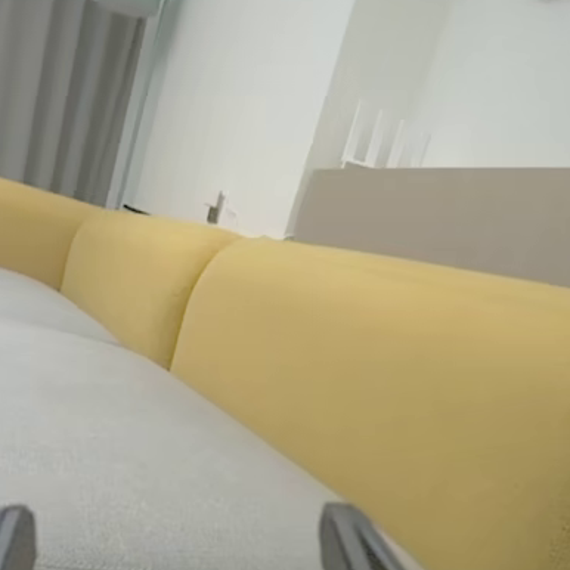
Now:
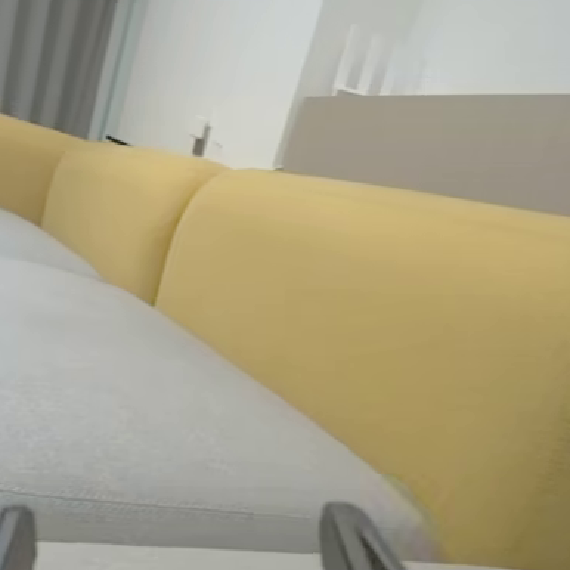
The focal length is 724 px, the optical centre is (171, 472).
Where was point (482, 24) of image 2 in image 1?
[485, 99]
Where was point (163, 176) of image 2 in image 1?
[178, 244]
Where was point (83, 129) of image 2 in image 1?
[101, 198]
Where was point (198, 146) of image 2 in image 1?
[213, 215]
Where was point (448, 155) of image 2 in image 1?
[454, 226]
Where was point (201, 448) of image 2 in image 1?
[215, 518]
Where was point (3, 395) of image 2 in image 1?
[23, 466]
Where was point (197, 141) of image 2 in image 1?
[211, 209]
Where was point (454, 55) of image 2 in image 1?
[459, 128]
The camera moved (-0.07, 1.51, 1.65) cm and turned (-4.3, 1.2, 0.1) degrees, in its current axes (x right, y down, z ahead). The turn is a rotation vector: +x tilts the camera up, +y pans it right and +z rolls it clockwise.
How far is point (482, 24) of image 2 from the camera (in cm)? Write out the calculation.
Match in image 1: (485, 99)
Lens distortion: too large to triangulate
Estimated depth ≈ 163.2 cm
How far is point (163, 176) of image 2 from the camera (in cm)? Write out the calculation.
Match in image 1: (178, 244)
Lens distortion: small
With the camera's turn undone = (178, 244) rotated by (4.3, -1.2, -0.1) degrees = (162, 183)
Parallax in y = 183 − 176 = 7 px, too small to triangulate
Estimated depth ≈ 171.0 cm
